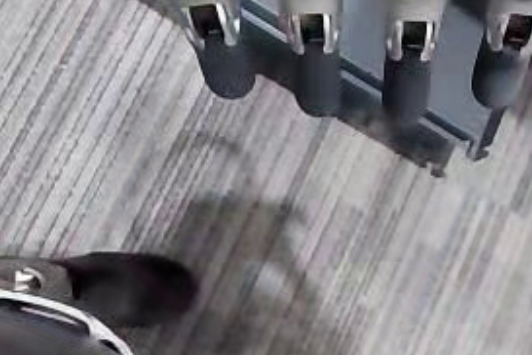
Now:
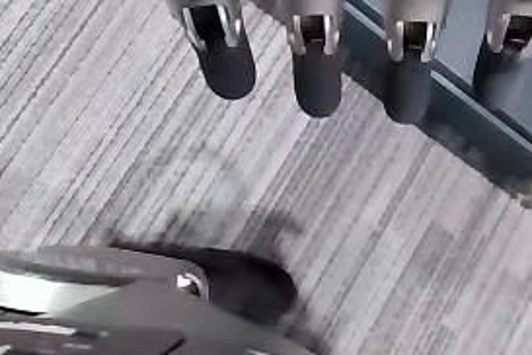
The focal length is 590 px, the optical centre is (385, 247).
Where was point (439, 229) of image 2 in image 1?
[347, 206]
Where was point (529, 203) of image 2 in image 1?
[439, 172]
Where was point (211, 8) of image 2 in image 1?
on the gripper
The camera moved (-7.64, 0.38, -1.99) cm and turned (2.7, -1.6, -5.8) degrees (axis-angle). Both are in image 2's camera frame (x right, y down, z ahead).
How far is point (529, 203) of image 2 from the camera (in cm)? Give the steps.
Same point in image 1: (439, 172)
Lens distortion: small
Without the rotation = (439, 172) rotated by (-2.7, 1.6, 5.8) degrees = (461, 207)
Shift in x = 461 - 529 = -68 px
Pixels from centre = 461 - 385 = 76 px
Depth = (focal length * move right - pixels from centre * move ahead) / shift = (590 * (-7.64) - 76 * (-1.99)) / (-68) = (-4507.6 - (-151.24)) / (-68) = -4356.36 / (-68) = 64.1 cm
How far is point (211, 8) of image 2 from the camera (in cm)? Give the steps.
Same point in image 1: it moves with the camera, so can't triangulate
Depth by eye: about 12.9 cm
